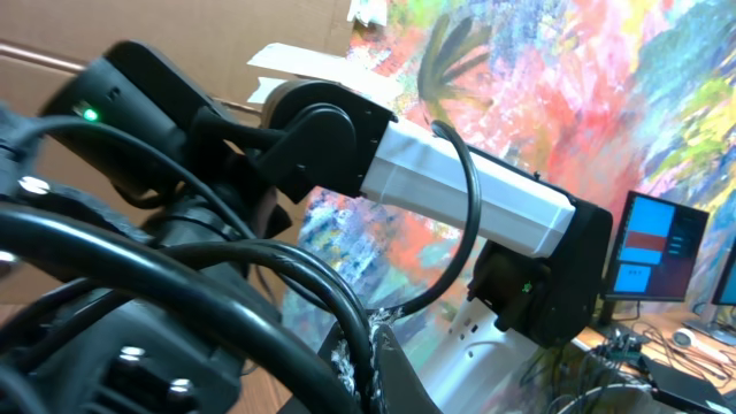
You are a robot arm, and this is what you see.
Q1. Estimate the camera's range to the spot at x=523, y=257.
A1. 32.5 centimeters

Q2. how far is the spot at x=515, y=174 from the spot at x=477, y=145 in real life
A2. 73.1 centimeters

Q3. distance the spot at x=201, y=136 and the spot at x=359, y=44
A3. 64.4 centimeters

